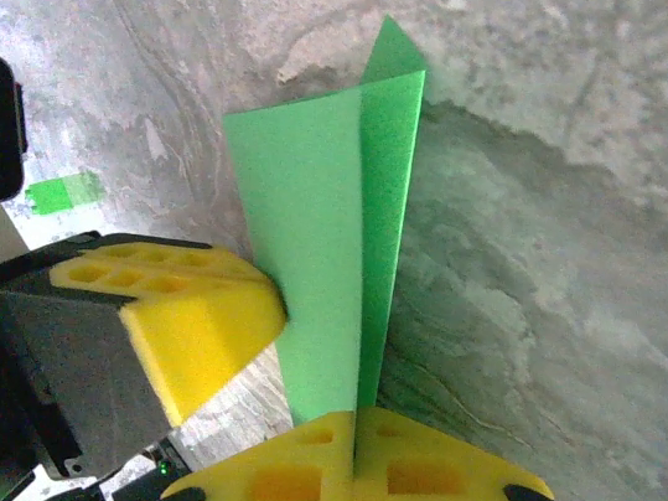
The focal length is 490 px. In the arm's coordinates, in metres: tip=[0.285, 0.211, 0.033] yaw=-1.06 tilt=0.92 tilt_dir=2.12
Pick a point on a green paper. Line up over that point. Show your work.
Green paper: at (324, 161)
Going straight down, the gripper lands at: (427, 387)
Gap right in the image ~ -0.027 m
Gap up in the image ~ 0.045 m
Image right, in the arm's axes = (cos(yaw), sin(yaw)) = (cos(-1.06), sin(-1.06)) = (0.489, -0.872)
Image up, in the arm's axes = (-sin(yaw), cos(yaw)) = (0.872, 0.489)
Move = gap right * image right + gap up * image up = -0.027 * (0.489, -0.872) + 0.045 * (0.872, 0.489) = (0.026, 0.046) m
New position = tip + move = (0.285, 0.211) + (0.026, 0.046) = (0.311, 0.257) m
Length of the move = sqrt(0.026**2 + 0.046**2) = 0.053 m
Lined up before the move (within 0.02 m)? 0.053 >= 0.02, so no
